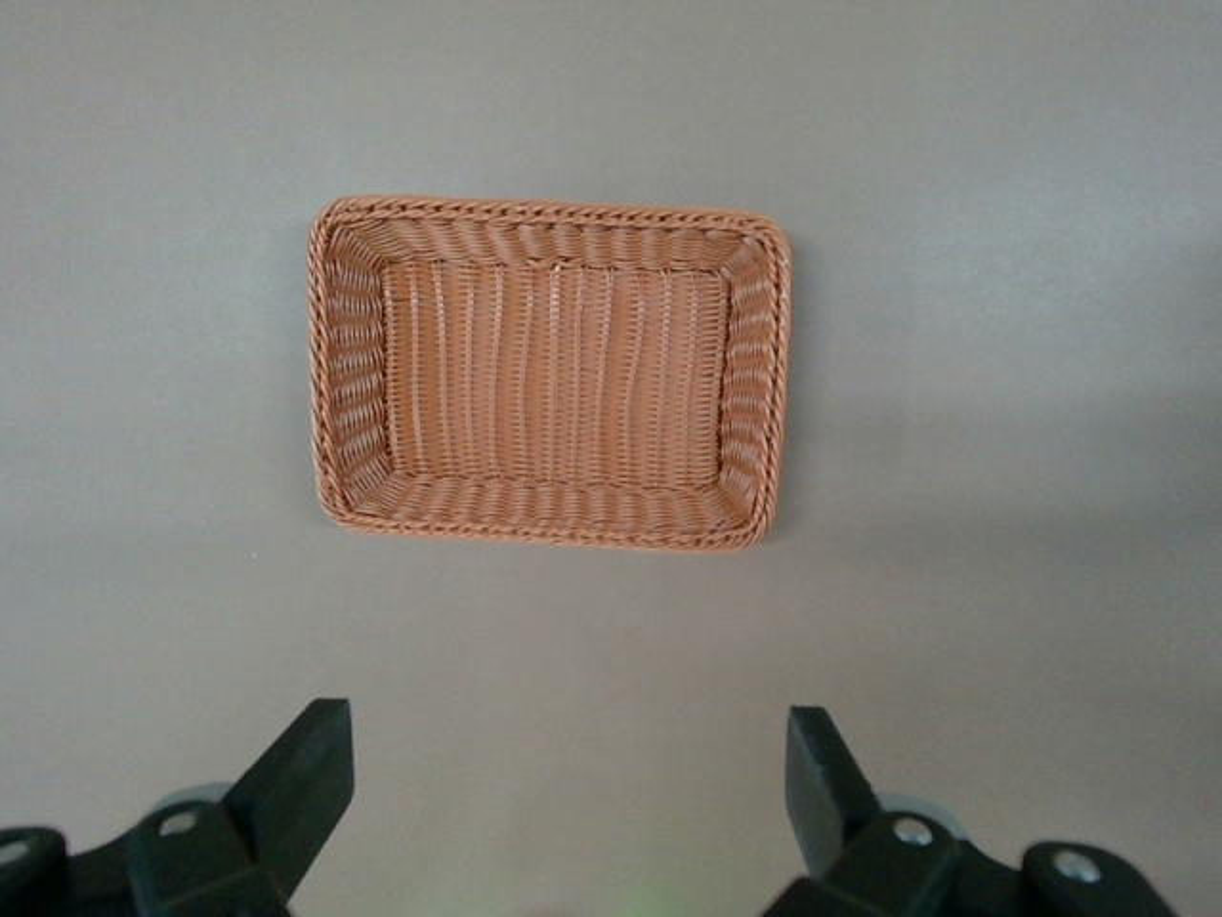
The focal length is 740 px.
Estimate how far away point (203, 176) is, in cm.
57.9
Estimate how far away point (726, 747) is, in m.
0.65
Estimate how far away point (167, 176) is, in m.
0.58
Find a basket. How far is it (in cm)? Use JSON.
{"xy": [537, 371], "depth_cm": 59.7}
